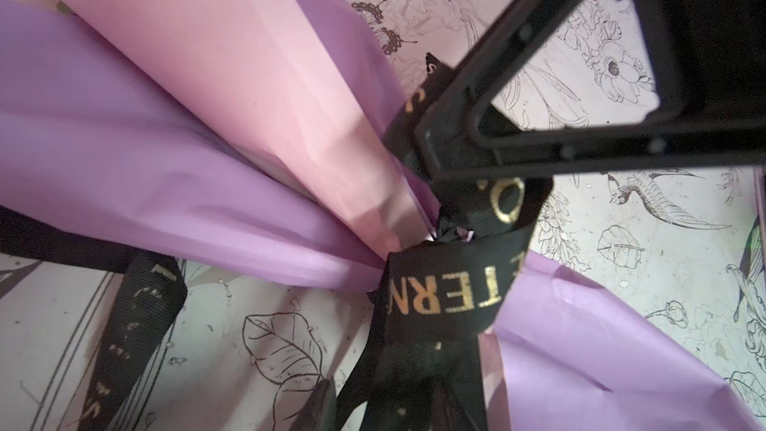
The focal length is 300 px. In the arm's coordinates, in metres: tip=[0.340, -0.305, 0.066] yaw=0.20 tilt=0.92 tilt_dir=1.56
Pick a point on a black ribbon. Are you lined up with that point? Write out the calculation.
Black ribbon: at (438, 291)
Going straight down, the gripper lands at: (375, 399)
Offset right in the image ≈ 0.009 m
Offset up in the image ≈ 0.027 m
Image right, in the arm's axes = (cos(yaw), sin(yaw)) = (cos(0.20), sin(0.20)) = (0.980, 0.199)
Image up, in the arm's axes = (-sin(yaw), cos(yaw)) = (-0.199, 0.980)
Move = offset right × image right + offset up × image up = 0.009 × (0.980, 0.199) + 0.027 × (-0.199, 0.980) = (0.003, 0.028) m
New position = tip + move = (0.340, -0.305) + (0.003, 0.028) = (0.343, -0.277) m
Distance to move = √(0.003² + 0.028²) = 0.028 m
Lined up (within 0.02 m)? 0.028 ≥ 0.02, so no
